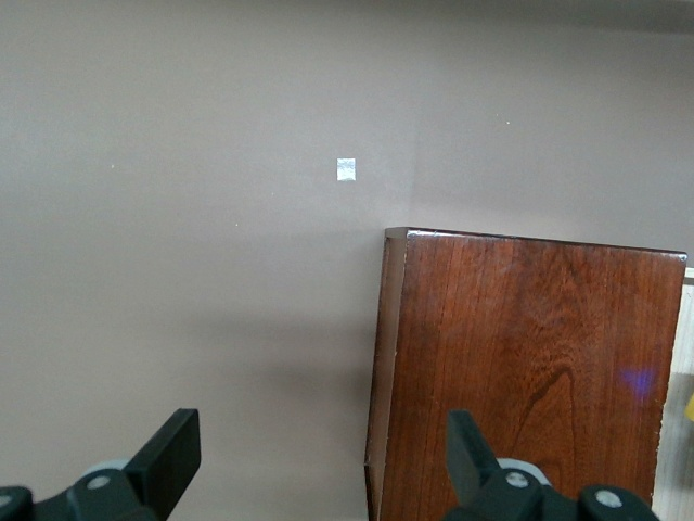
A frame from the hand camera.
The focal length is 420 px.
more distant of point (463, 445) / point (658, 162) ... point (658, 162)
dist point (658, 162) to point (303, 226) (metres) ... 0.502
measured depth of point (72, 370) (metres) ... 0.581
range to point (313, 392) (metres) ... 0.591
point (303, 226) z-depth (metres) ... 0.574
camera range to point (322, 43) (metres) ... 0.555
